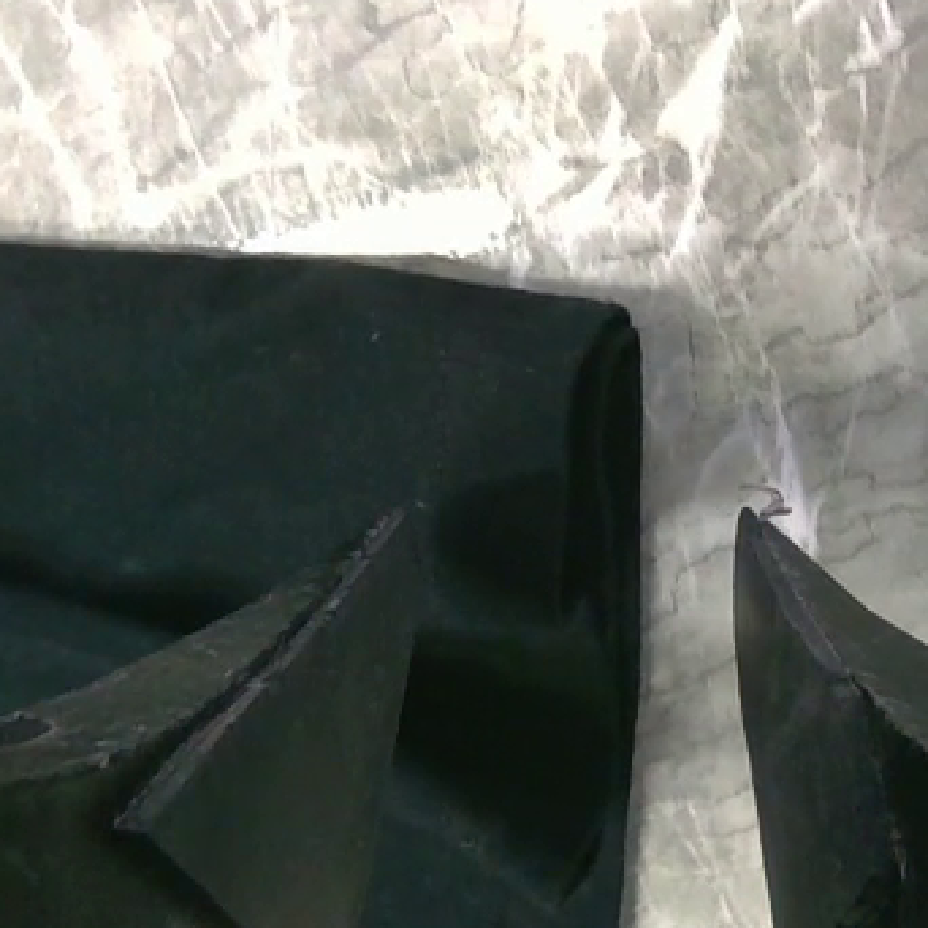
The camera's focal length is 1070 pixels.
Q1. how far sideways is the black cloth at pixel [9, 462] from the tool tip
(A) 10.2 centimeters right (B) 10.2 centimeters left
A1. B

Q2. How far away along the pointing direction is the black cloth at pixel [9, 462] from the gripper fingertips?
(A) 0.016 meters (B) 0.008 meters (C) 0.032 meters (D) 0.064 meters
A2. C

